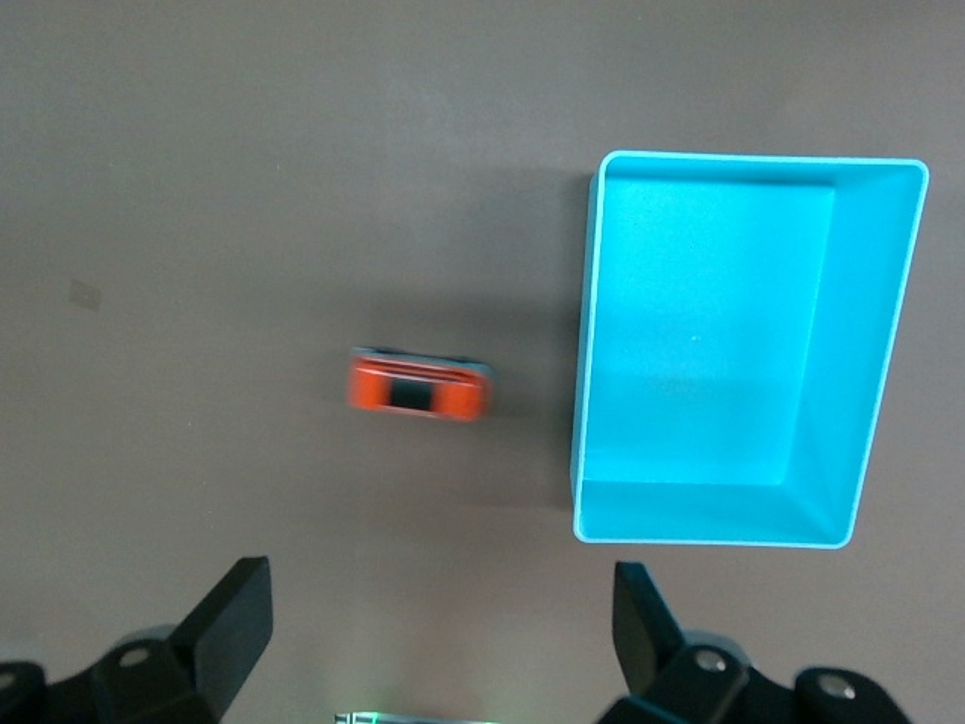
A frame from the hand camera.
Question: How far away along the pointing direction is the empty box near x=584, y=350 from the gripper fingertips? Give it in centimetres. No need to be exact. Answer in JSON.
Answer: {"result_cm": 34}

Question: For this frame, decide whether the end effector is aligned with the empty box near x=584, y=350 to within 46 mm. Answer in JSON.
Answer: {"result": false}

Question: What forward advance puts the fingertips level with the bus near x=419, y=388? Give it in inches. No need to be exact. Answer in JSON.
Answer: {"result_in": 15}

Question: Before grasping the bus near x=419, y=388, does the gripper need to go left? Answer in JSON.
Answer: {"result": true}

